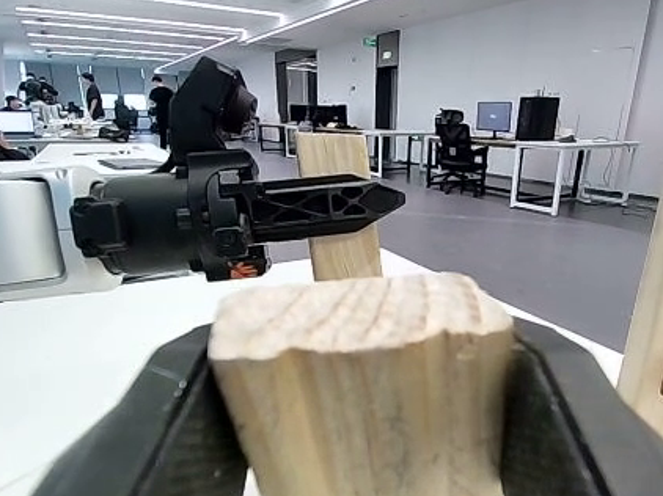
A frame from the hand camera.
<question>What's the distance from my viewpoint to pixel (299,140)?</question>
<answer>25.9 centimetres.</answer>
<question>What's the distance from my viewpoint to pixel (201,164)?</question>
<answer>24.1 centimetres.</answer>
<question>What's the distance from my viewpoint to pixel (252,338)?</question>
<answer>7.4 centimetres.</answer>
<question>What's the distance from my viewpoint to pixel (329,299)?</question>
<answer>8.3 centimetres.</answer>
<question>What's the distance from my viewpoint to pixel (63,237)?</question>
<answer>23.7 centimetres.</answer>
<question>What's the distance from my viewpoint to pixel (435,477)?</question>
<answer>7.5 centimetres.</answer>
